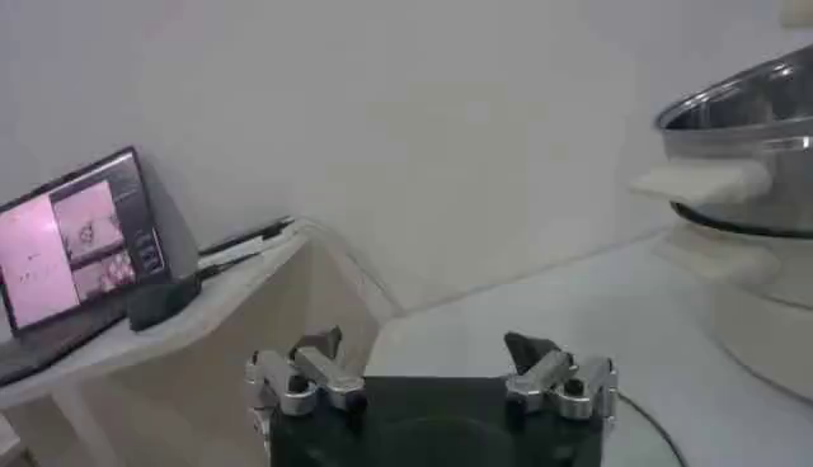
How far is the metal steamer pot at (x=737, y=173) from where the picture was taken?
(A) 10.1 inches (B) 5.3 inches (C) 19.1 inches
(A)
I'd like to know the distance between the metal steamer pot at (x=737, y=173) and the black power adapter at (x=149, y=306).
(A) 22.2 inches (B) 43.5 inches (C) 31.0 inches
(A)
